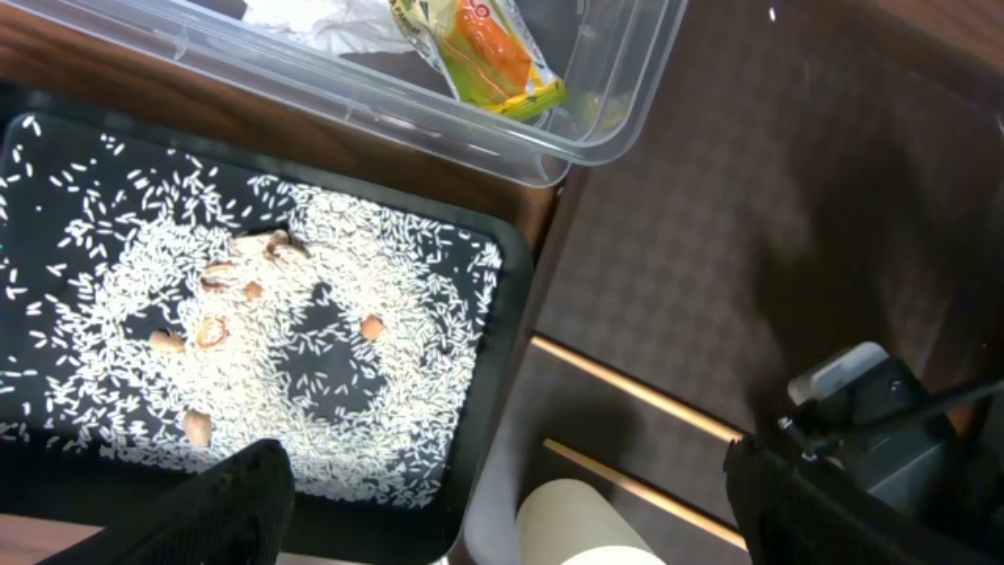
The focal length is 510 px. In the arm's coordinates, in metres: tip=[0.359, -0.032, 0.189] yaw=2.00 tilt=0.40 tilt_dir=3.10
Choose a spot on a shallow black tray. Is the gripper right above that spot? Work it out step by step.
Shallow black tray: pixel (57, 487)
Spot straight below the gripper: (437, 307)
Gap right in the image ≈ -0.191 m
Gap up in the image ≈ -0.086 m
Image right, in the arm's axes = (cos(yaw), sin(yaw)) = (cos(2.00), sin(2.00)) = (-0.416, 0.909)
Image up, in the arm's axes = (-sin(yaw), cos(yaw)) = (-0.909, -0.416)
Move = gap right × image right + gap up × image up = -0.191 × (-0.416, 0.909) + (-0.086) × (-0.909, -0.416) = (0.158, -0.138) m
New position = tip + move = (0.359, -0.032) + (0.158, -0.138) = (0.517, -0.170) m
Length of the move = √(0.158² + (-0.138)²) = 0.210 m
Lined up (within 0.02 m)? 0.210 ≥ 0.02, so no
